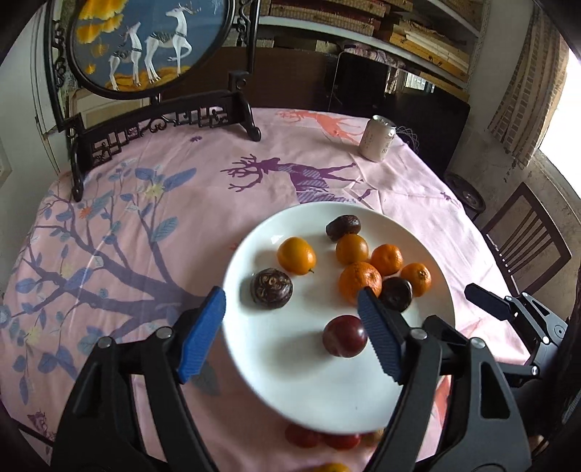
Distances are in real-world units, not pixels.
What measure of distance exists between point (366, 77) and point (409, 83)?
0.269 metres

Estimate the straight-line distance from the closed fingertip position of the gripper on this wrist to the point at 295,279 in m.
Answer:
0.101

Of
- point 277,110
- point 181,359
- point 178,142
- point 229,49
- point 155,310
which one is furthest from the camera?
point 229,49

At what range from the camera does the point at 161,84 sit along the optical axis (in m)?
0.285

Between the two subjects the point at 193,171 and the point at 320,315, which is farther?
the point at 193,171

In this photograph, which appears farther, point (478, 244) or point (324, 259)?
point (478, 244)

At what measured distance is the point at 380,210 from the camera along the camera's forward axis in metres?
0.330

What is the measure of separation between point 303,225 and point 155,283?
0.182 meters

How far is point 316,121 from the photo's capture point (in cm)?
53.5

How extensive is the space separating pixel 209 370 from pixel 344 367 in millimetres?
125

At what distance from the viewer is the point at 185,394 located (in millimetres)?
141

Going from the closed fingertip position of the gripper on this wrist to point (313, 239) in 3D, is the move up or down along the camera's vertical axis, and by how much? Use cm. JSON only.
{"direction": "up", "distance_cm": 2.4}

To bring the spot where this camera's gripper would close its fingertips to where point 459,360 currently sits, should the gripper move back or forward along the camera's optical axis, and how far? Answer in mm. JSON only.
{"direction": "back", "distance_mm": 71}

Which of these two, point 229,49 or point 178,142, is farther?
point 229,49

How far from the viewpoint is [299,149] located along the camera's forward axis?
41.8 cm

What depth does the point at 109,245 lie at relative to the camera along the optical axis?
22.1cm

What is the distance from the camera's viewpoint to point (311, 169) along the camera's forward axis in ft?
1.225

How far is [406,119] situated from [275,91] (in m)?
0.739

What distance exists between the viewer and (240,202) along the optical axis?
291 mm

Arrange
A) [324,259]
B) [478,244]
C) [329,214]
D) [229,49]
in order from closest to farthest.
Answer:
1. [324,259]
2. [329,214]
3. [478,244]
4. [229,49]

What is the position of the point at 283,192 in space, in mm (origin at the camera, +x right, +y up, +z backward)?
(-10, 54, -317)

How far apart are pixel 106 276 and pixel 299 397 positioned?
24.4cm

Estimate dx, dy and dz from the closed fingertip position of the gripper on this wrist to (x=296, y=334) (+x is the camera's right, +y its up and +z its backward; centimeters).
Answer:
(0.5, -6.3, -6.3)

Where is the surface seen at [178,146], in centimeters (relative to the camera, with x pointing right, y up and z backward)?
(-21.8, 16.3, -37.5)

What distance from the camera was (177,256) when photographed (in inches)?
9.02

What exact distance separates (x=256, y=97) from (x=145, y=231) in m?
0.950

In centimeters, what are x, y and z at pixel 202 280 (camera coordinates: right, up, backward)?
(-9.2, -5.2, -21.7)
